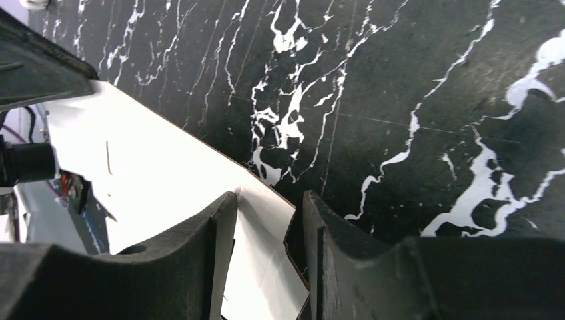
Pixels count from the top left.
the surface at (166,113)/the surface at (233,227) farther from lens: the surface at (166,113)
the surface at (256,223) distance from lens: 17.1 centimetres
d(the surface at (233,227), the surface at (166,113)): 16.4 centimetres
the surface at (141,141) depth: 19.9 centimetres
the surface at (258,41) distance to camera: 18.3 centimetres
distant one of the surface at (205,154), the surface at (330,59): the surface at (205,154)
